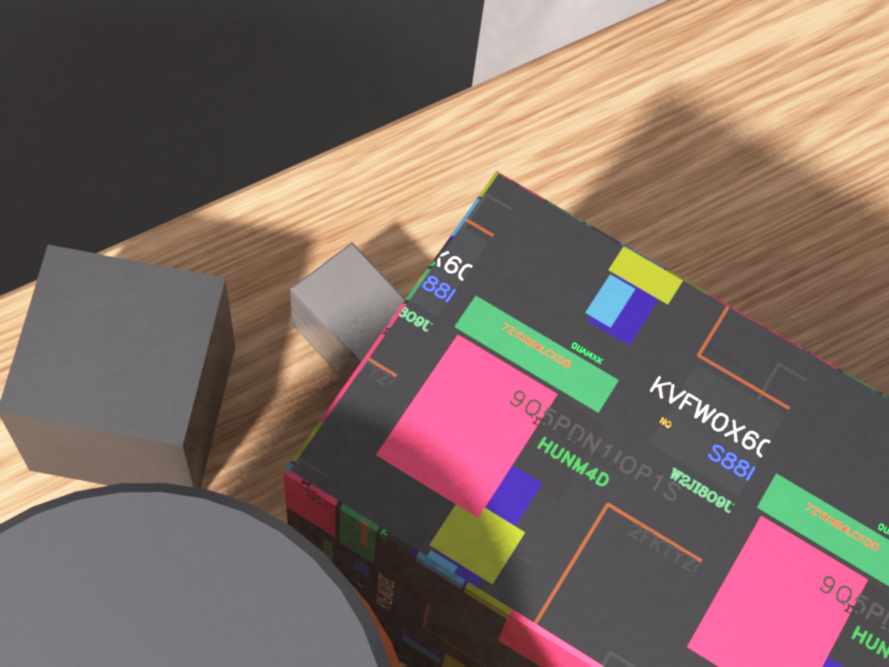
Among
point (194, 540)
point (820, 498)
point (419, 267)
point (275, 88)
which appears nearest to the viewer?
point (194, 540)

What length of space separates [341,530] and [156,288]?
0.254 ft

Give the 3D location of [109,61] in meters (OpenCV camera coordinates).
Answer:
(-0.156, -0.127, 0.761)

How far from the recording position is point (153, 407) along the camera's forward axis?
1.043ft

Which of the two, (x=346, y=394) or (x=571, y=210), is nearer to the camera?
(x=346, y=394)

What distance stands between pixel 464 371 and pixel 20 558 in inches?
3.33

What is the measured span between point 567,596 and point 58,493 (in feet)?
0.44

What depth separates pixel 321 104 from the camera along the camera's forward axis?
0.90 m

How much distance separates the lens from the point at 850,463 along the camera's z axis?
10.78 inches

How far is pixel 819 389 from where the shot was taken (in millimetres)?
279

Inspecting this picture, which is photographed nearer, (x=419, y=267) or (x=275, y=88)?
(x=419, y=267)

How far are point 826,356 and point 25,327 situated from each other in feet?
0.58

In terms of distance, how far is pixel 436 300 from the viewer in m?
0.28

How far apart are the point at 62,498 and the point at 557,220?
10.4 cm

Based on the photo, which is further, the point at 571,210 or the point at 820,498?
the point at 571,210

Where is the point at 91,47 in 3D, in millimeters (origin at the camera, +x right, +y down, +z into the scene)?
(-161, -130, 744)

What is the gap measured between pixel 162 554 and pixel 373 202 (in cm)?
16.8

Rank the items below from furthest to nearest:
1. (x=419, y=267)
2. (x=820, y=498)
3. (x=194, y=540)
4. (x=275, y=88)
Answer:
1. (x=275, y=88)
2. (x=419, y=267)
3. (x=820, y=498)
4. (x=194, y=540)

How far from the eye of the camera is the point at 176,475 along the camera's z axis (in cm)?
33.3

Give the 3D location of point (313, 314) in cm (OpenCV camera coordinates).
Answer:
(-2.8, -0.4, 34.6)

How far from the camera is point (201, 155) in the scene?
34.63 inches

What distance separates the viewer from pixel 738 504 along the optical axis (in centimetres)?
27.0

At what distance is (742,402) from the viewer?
0.28 m
